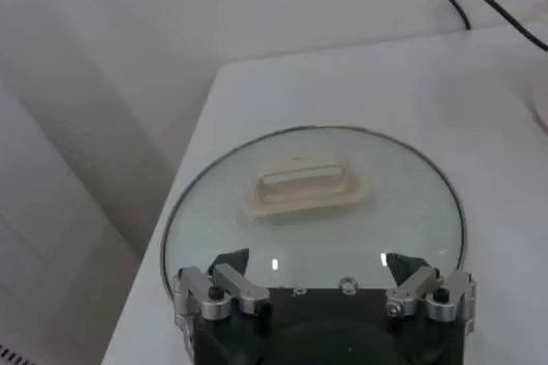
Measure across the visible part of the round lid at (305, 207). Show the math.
Real span: about 27.9 cm
Opposite edges: (173, 209), (458, 206)
Apparent span = sqrt((458 - 173)^2 + (209 - 206)^2) = 285 px
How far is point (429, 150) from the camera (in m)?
0.381
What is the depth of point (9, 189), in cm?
49.4
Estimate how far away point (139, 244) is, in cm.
99.7
